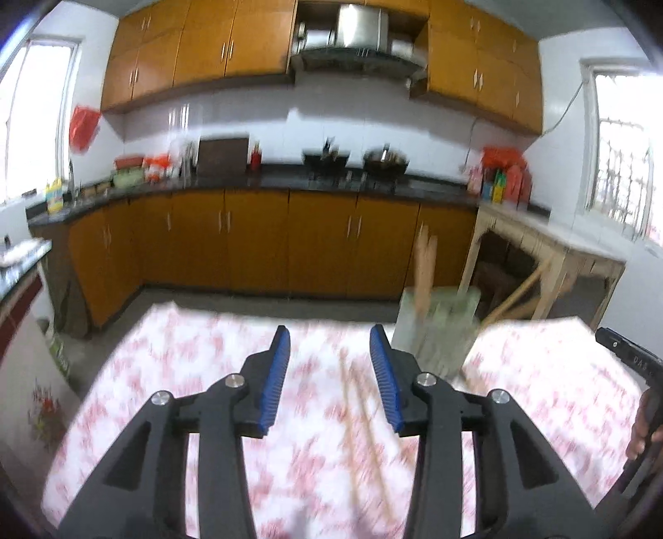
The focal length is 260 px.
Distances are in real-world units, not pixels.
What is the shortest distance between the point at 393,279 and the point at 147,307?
167.8cm

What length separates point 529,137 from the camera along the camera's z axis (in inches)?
58.36

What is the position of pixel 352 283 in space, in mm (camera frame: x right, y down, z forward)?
(138, 80, 1622)

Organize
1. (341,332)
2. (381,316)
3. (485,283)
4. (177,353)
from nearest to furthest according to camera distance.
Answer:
(177,353) → (341,332) → (485,283) → (381,316)

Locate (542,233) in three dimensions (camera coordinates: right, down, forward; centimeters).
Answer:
(92.1, -16.3, 81.4)

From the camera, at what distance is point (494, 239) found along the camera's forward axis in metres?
1.450

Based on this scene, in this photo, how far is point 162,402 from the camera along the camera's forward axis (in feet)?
0.203

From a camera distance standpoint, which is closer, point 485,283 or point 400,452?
point 400,452

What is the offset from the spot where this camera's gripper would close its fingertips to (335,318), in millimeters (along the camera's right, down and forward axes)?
(31, 253, 1402)

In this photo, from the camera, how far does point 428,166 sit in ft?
5.962

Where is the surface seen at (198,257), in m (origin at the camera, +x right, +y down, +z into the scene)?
(-0.855, -0.087, 1.486)

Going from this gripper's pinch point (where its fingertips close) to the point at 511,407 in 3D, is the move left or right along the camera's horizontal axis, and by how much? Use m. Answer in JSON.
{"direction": "right", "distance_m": 0.060}

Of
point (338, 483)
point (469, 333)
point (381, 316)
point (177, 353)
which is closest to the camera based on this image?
point (338, 483)

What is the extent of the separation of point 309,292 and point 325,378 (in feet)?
4.193

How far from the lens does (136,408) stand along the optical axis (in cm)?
24.9

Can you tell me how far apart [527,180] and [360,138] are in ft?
4.624

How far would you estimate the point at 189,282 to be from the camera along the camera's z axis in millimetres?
1572

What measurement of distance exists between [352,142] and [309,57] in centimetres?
73.3

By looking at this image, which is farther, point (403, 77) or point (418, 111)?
point (418, 111)

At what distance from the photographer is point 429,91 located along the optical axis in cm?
128.7

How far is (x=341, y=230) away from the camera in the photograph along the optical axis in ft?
4.775

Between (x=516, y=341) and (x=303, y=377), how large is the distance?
484 mm

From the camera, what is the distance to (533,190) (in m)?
1.565

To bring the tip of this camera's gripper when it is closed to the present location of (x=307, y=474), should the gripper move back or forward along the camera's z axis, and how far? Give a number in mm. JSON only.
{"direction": "forward", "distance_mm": 96}

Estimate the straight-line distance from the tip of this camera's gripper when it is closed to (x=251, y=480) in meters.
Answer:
0.239

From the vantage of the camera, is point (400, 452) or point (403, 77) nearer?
point (400, 452)

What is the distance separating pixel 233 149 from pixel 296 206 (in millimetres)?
827
